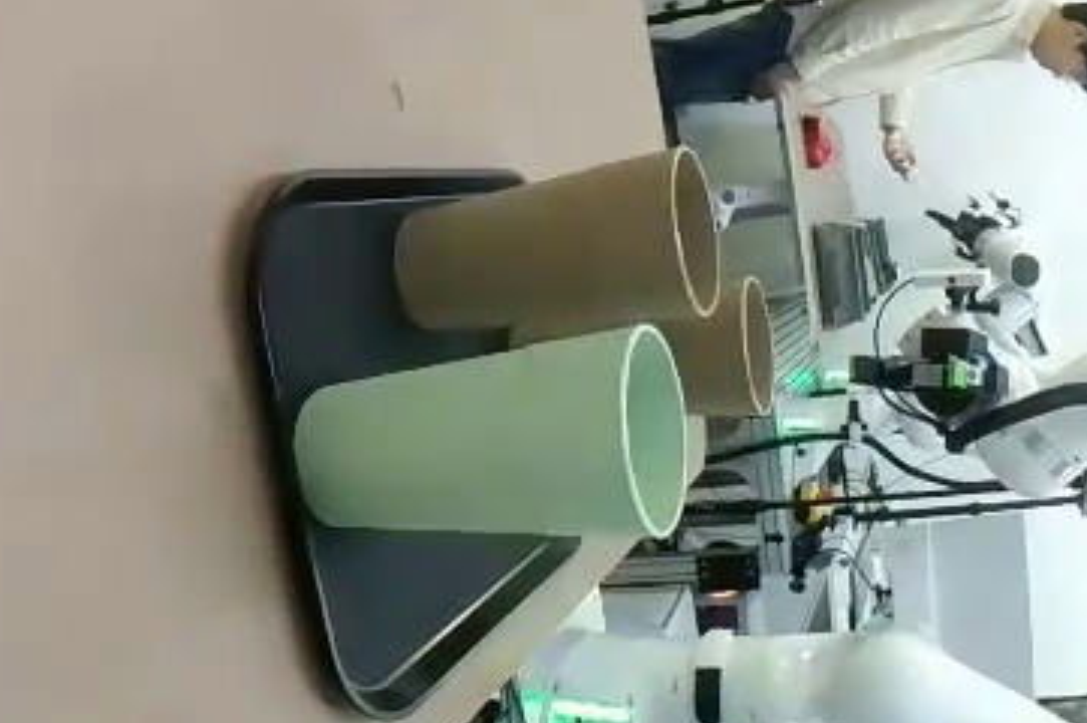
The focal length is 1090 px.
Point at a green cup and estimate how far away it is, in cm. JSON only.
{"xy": [495, 435], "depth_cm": 42.3}
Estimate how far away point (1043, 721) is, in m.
0.906
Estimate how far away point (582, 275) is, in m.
0.520
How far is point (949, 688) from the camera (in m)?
0.907
